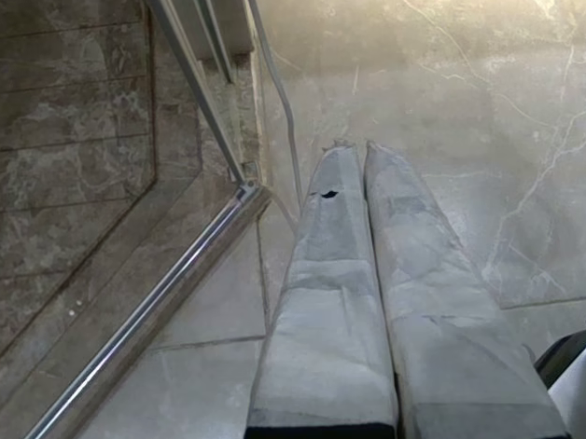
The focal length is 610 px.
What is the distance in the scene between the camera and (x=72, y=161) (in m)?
0.737

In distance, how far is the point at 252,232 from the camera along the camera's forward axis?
732 millimetres

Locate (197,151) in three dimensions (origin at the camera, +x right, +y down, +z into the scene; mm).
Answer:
(-118, -82, 735)

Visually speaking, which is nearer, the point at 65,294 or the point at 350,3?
the point at 65,294

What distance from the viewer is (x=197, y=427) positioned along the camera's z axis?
683mm

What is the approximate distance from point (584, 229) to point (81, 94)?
0.647 m

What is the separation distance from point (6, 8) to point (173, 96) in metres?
0.259

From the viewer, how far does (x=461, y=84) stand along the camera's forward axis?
76.7cm

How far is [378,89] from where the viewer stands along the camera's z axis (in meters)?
0.769

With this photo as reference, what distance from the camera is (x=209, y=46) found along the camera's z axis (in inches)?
25.06

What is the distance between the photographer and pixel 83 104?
75.6cm

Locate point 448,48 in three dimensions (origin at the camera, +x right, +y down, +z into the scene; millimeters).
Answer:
(204, -224, 779)

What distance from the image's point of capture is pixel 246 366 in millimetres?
697

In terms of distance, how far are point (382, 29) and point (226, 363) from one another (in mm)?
470

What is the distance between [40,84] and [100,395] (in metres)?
0.393

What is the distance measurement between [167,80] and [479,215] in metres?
0.427

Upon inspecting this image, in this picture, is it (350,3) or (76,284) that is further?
(350,3)

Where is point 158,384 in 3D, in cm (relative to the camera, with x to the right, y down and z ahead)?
(-15.4, 18.8, 69.3)

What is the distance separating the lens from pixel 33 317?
689 mm

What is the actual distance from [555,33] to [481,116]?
159 millimetres
